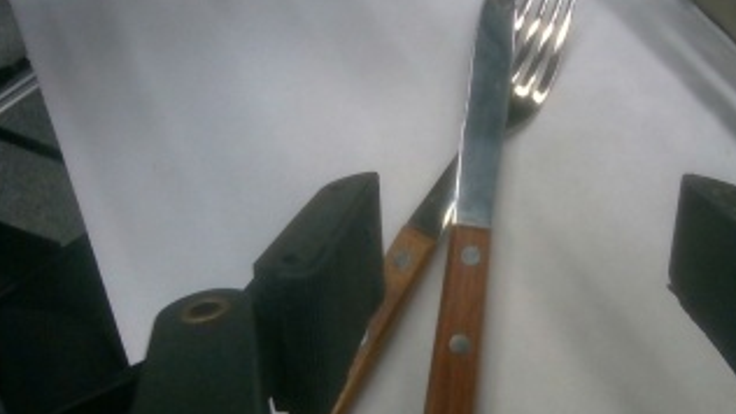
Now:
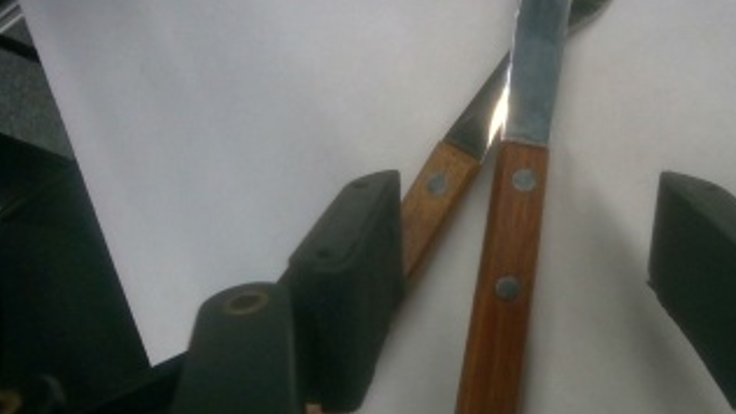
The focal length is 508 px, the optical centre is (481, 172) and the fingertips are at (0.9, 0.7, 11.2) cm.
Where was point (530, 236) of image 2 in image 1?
[477, 302]
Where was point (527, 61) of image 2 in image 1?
[472, 160]
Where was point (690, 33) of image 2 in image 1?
[601, 134]
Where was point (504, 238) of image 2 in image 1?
[455, 303]
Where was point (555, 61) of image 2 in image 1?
[495, 159]
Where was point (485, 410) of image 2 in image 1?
out of view
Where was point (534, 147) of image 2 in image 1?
[478, 229]
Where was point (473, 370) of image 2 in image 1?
out of view
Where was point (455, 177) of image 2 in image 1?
[416, 255]
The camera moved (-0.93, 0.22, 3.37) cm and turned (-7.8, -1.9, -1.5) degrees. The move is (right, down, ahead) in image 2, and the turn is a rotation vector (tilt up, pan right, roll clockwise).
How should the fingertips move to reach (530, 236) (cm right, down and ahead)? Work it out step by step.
Same point in image 1: (477, 302)
Lens distortion: small
Without the rotation = (477, 302) rotated by (7.8, 1.9, 1.5) degrees = (491, 230)
Shift in x = 491 - 530 = -39 px
Pixels from centre = 491 - 481 = 10 px
Depth = (focal length · move right - pixels from centre · move ahead) / shift = (508 · (-0.93) - 10 · 3.37) / (-39) = (-472.44 - 33.7) / (-39) = -506.14 / (-39) = 13.0 cm
Right of the camera = (x - centre x) · depth / focal length = (530 - 481) · 13.0 / 508 = 1.3 cm
Down from the camera = (y - centre y) · depth / focal length = (236 - 172) · 13.0 / 508 = 1.6 cm
From the fingertips = (right, down, depth) - fingertips = (1.3, 1.6, 13.0) - (0.9, 0.7, 11.2) = (0.4, 0.9, 1.8) cm
Is that point where the fingertips would close? maybe
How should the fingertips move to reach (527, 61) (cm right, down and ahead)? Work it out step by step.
Same point in image 1: (472, 160)
Lens distortion: small
Without the rotation = (472, 160) rotated by (7.8, 1.9, 1.5) degrees = (490, 90)
Shift in x = 490 - 527 = -37 px
Pixels from centre = 490 - 481 = 9 px
Depth = (focal length · move right - pixels from centre · move ahead) / shift = (508 · (-0.93) - 9 · 3.37) / (-37) = (-472.44 - 30.33) / (-37) = -502.77 / (-37) = 13.6 cm
Right of the camera = (x - centre x) · depth / focal length = (527 - 481) · 13.6 / 508 = 1.2 cm
Down from the camera = (y - centre y) · depth / focal length = (61 - 172) · 13.6 / 508 = -3.0 cm
From the fingertips = (right, down, depth) - fingertips = (1.2, -3.0, 13.6) - (0.9, 0.7, 11.2) = (0.3, -3.7, 2.4) cm
Is that point where the fingertips would close? no
